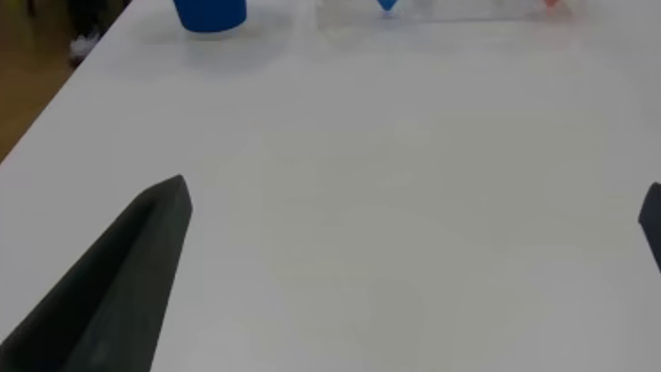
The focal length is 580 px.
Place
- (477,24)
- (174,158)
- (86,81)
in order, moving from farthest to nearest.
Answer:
(477,24) > (86,81) > (174,158)

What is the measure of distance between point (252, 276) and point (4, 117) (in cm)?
187.1

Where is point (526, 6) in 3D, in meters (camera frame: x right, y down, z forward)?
(0.177, -0.161, 0.519)

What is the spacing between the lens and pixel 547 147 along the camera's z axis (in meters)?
0.37

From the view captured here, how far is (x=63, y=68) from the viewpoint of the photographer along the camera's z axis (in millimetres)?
2109

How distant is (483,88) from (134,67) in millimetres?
283

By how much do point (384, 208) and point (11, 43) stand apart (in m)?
2.39

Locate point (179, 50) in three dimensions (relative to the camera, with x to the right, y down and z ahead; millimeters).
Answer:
(-127, -114, 507)

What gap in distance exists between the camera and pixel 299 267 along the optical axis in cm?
30.4

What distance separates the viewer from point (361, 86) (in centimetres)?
44.4

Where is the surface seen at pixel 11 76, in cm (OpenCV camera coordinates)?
(-110.8, -37.9, 209.6)

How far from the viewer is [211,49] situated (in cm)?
50.8

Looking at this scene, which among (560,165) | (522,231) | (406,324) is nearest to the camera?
(406,324)

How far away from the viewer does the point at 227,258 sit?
31.3cm

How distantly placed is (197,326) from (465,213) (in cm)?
15.8

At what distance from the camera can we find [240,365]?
0.26m

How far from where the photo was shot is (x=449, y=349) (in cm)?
25.7

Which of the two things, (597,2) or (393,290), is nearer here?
(393,290)

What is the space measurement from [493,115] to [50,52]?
2.19 m

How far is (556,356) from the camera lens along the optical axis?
249 millimetres

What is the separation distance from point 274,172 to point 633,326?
0.22 m

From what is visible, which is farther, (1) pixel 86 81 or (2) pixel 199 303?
(1) pixel 86 81
